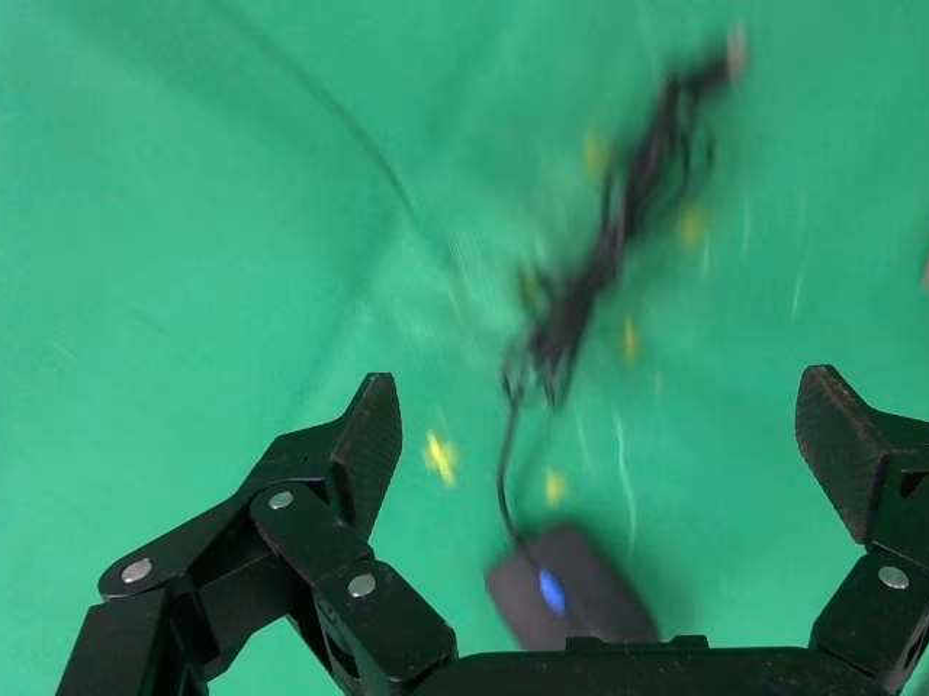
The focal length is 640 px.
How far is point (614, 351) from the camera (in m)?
0.30
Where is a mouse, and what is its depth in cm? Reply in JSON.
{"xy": [574, 587], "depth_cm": 31.7}
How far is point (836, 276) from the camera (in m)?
0.32
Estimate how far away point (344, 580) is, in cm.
8.2
